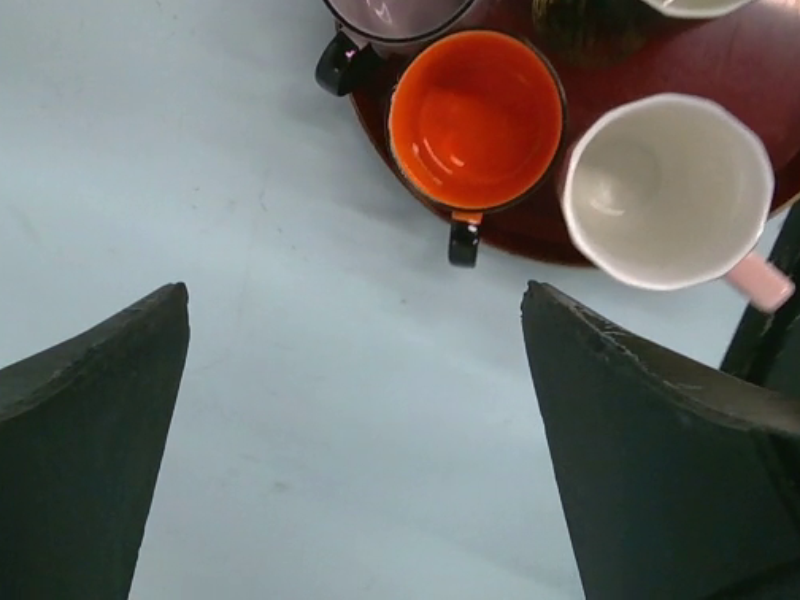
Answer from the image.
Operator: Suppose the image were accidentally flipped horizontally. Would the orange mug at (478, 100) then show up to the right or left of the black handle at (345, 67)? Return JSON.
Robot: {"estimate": "left"}
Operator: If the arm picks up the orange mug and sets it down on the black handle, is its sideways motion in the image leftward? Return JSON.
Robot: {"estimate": "yes"}
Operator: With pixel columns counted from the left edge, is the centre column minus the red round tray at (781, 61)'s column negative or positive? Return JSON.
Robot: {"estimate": "negative"}
